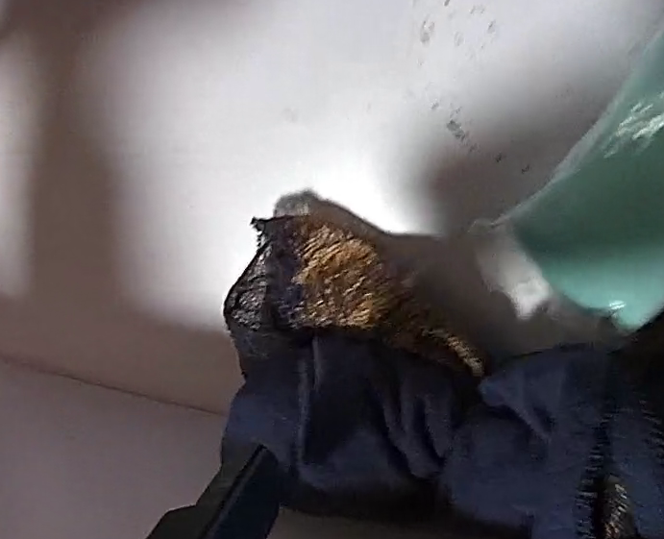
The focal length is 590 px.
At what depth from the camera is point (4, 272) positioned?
22.5 cm

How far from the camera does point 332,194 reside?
0.516ft

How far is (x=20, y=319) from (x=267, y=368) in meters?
0.137

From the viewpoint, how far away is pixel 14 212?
21.2cm

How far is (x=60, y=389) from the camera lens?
22.0 centimetres

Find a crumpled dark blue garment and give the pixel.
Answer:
(470, 433)

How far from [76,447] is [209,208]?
95mm

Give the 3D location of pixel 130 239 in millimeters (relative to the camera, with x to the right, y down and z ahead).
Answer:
(-68, -10, 190)

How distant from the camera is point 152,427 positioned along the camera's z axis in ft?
0.638

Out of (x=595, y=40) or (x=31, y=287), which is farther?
(x=31, y=287)

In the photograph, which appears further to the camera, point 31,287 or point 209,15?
point 31,287

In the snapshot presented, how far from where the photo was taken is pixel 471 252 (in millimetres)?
147

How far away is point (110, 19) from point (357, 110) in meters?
0.093

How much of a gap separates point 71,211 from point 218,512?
144 millimetres

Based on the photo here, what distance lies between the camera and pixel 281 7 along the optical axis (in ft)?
0.487

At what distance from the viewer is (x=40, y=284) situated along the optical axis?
0.708 ft

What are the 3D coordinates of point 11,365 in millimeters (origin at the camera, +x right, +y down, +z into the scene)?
(-151, 41, 241)
